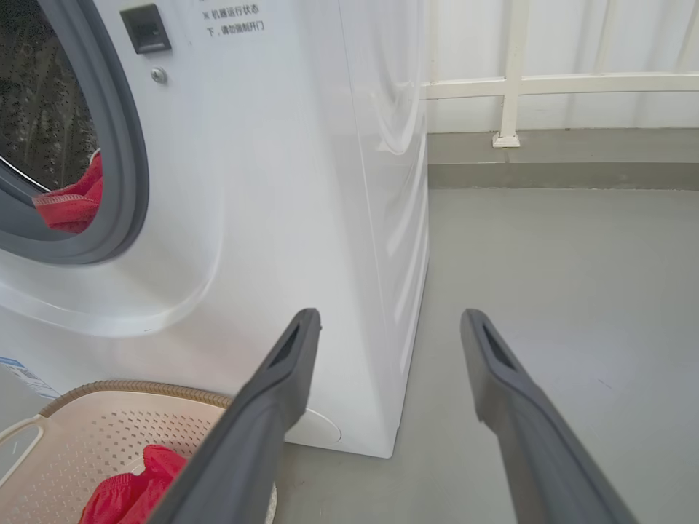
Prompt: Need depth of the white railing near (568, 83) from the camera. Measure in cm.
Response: Roughly 81.2 centimetres.

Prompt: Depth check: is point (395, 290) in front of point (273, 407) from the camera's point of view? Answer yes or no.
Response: No.

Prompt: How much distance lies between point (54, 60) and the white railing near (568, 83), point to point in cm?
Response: Roughly 99.3 centimetres.

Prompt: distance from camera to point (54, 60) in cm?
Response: Roughly 50.9 centimetres.

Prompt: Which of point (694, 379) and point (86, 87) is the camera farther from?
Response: Point (694, 379).

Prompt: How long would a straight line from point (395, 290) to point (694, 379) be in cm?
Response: Roughly 44.7 centimetres.

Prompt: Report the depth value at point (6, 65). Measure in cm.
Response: Roughly 45.0 centimetres.

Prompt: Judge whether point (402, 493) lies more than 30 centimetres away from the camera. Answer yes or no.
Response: Yes.

